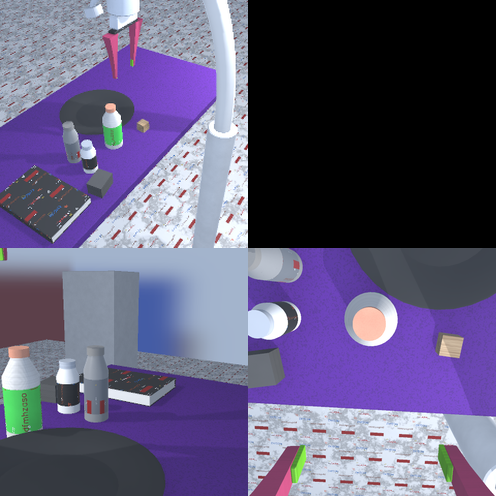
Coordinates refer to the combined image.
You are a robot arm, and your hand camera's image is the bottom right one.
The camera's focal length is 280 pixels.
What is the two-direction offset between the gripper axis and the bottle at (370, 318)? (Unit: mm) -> 1 mm to the left and 52 mm up
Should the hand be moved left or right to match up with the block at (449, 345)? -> right
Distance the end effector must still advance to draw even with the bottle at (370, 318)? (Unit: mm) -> around 127 mm
